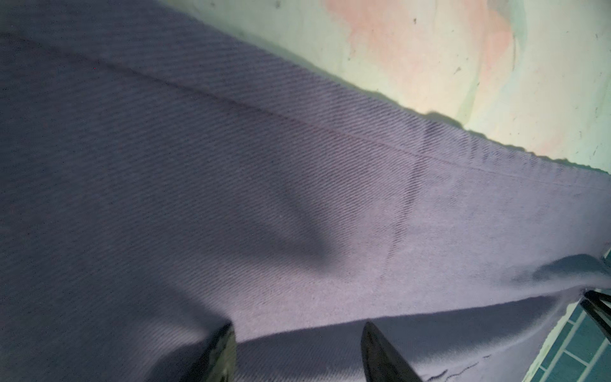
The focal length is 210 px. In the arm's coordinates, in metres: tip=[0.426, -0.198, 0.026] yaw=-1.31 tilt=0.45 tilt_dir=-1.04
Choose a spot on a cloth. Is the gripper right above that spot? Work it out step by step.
Cloth: pixel (217, 188)
Where the gripper would land: (285, 308)
Gap right in the image ≈ -0.025 m
Gap up in the image ≈ 0.059 m
Image right, in the arm's axes = (cos(yaw), sin(yaw)) = (cos(-1.31), sin(-1.31)) = (0.258, -0.966)
Image up, in the arm's axes = (-sin(yaw), cos(yaw)) = (0.966, 0.258)
Move = gap right × image right + gap up × image up = -0.025 × (0.258, -0.966) + 0.059 × (0.966, 0.258) = (0.051, 0.039) m
New position = tip + move = (0.426, -0.198) + (0.051, 0.039) = (0.477, -0.159) m
Length of the move = √(0.051² + 0.039²) = 0.064 m
Lined up (within 0.02 m)? 0.064 ≥ 0.02, so no
